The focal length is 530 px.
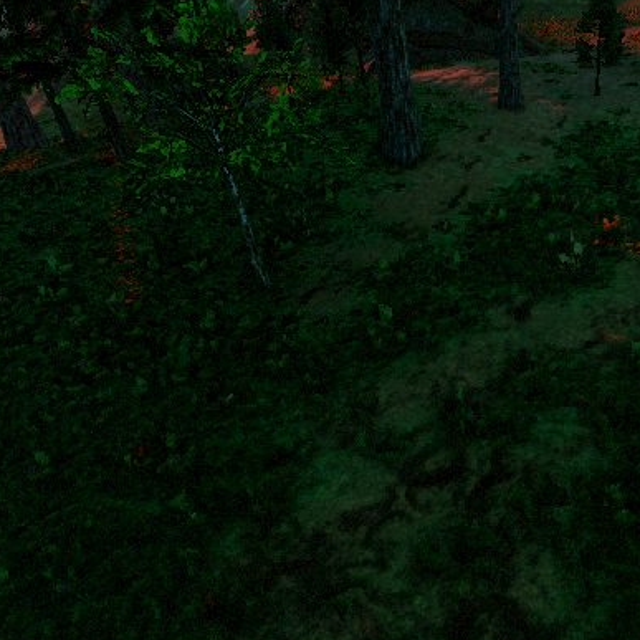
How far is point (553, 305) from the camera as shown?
874 cm

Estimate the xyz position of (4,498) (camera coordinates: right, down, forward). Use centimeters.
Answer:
(-451, 258, 826)

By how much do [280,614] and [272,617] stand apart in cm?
8

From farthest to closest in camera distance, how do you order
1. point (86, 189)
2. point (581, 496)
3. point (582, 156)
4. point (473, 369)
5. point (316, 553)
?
point (86, 189), point (582, 156), point (473, 369), point (316, 553), point (581, 496)

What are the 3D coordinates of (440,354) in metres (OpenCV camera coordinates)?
(2.01, 0.57, 8.53)

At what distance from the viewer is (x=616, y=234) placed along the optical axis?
1017cm

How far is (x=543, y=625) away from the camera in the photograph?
4.39m

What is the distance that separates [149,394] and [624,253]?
900cm

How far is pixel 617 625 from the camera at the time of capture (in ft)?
13.7

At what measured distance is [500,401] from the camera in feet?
23.1

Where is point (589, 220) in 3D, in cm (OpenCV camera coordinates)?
(587, -216, 1088)

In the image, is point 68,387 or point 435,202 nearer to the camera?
point 68,387

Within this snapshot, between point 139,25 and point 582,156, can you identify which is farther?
point 139,25

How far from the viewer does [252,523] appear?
6455 millimetres

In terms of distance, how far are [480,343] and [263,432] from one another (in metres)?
3.71

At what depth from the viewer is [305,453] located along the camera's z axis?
7287 mm

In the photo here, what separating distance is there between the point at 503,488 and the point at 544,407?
4.78 ft

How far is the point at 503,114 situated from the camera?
1696 centimetres

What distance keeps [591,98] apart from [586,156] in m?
5.98

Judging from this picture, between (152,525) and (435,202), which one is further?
(435,202)

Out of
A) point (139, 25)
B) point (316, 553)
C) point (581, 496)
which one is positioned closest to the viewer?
point (581, 496)

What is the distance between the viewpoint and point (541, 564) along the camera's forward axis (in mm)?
4824

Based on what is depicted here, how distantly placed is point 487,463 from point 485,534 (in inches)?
40.6
